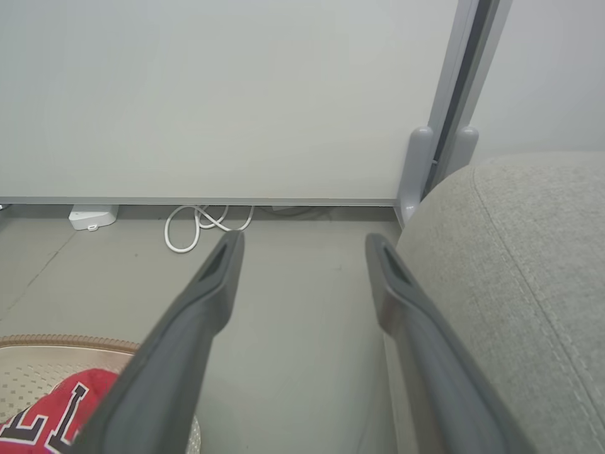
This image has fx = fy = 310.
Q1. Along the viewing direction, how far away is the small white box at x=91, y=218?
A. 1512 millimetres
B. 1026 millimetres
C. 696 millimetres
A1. C. 696 millimetres

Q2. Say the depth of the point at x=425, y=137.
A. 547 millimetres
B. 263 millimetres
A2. A. 547 millimetres

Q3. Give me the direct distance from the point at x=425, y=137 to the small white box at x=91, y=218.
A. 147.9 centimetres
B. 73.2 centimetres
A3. B. 73.2 centimetres

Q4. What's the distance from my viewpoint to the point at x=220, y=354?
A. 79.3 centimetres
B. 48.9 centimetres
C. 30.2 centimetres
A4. B. 48.9 centimetres

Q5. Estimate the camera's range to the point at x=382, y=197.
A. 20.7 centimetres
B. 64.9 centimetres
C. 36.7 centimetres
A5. B. 64.9 centimetres

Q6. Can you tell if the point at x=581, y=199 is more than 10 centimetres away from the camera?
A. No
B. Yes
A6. B. Yes

